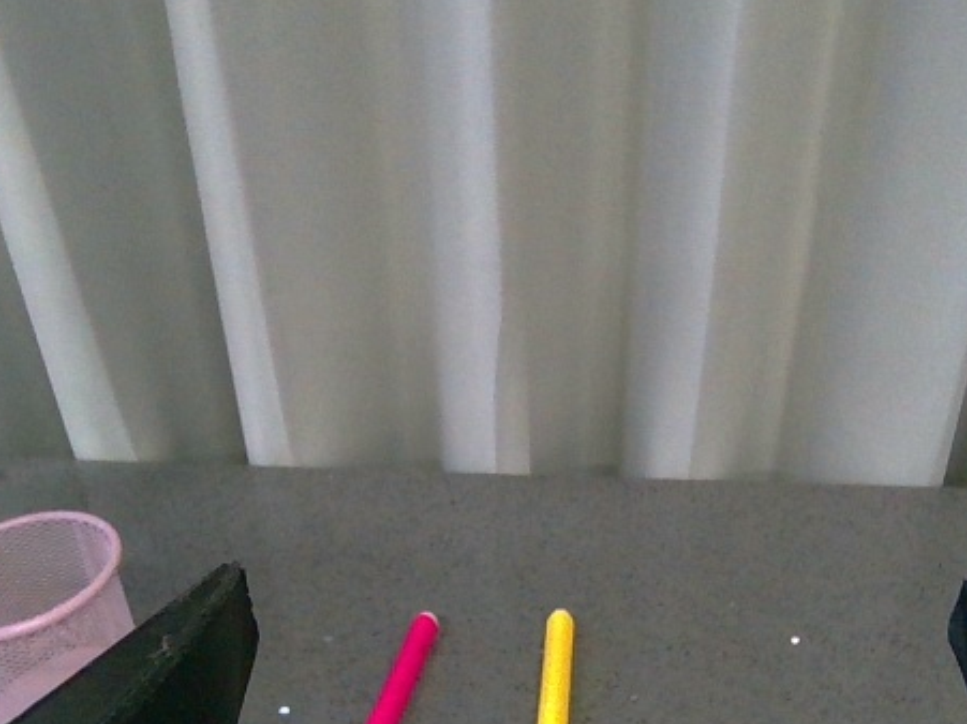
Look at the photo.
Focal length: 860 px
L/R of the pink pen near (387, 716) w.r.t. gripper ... left
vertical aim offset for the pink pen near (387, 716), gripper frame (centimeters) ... 29.1 down
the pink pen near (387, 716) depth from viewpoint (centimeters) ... 43.9
